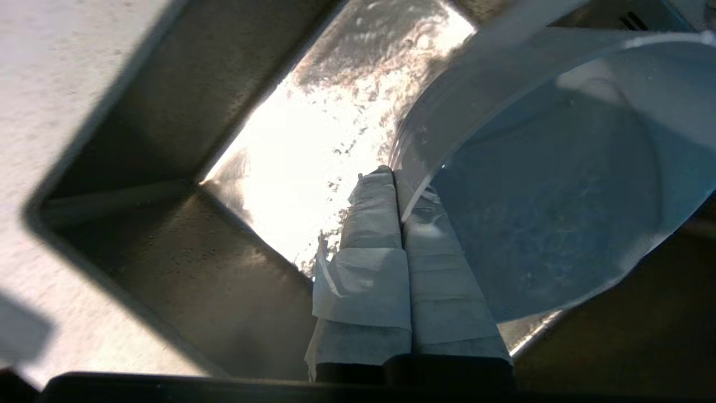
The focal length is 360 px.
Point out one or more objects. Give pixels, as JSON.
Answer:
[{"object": "small whitish bowl", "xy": [559, 184]}]

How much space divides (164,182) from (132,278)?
0.146m

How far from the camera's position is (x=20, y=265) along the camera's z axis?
0.835ft

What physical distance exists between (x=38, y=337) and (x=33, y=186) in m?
0.113

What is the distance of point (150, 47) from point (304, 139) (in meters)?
0.222

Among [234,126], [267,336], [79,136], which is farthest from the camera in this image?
[234,126]

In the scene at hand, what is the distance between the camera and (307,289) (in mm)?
462

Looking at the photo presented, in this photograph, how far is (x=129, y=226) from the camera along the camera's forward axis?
0.333m

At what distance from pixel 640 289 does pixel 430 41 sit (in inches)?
14.68

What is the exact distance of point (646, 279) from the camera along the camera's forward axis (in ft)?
1.336

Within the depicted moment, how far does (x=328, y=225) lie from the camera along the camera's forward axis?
46.7 centimetres

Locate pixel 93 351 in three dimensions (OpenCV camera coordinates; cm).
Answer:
(-19.7, 11.0, 26.5)

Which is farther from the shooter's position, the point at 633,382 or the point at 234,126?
the point at 234,126

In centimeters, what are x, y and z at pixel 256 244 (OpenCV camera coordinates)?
(-13.2, 5.4, 46.2)

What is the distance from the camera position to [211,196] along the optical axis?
0.460 m

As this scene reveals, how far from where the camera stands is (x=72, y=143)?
0.794ft

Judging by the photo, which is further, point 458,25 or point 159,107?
point 458,25

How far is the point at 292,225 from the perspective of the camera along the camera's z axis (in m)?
0.465
